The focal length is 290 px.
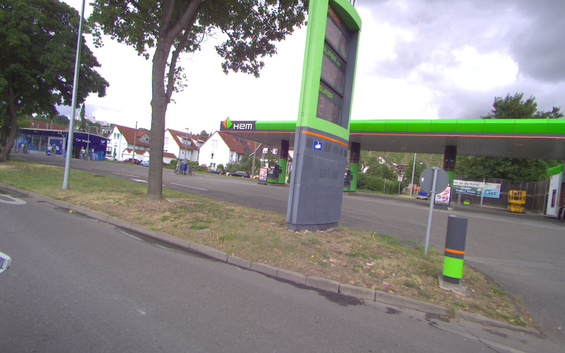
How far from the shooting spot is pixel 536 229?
42.8ft

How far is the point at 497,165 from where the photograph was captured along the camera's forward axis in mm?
33600

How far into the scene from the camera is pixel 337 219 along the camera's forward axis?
7.72m

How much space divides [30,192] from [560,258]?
16.3 m

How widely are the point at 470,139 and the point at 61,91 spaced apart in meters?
27.2

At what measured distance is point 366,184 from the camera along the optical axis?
5597 cm

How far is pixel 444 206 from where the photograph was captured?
19.7 meters

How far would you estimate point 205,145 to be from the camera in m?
72.3

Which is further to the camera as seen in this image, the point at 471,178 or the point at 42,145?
the point at 42,145

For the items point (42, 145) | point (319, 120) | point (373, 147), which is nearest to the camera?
point (319, 120)

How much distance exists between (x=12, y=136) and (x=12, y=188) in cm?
1073

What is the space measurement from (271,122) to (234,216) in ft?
60.5

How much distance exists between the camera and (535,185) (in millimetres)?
32098

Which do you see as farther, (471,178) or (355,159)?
(471,178)

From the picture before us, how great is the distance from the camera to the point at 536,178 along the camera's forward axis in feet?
104

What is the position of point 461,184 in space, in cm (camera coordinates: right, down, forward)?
(2187, -1, 3580)

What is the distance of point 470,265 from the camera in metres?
6.32

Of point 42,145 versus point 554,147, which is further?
point 42,145

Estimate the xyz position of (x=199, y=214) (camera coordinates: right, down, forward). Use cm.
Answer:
(-220, 76, 755)

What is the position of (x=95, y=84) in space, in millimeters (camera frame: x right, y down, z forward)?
(-13132, -6713, 20247)

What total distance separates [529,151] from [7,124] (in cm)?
3464

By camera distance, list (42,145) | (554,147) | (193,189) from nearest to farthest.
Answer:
(193,189) → (554,147) → (42,145)

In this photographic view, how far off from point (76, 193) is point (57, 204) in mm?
1406
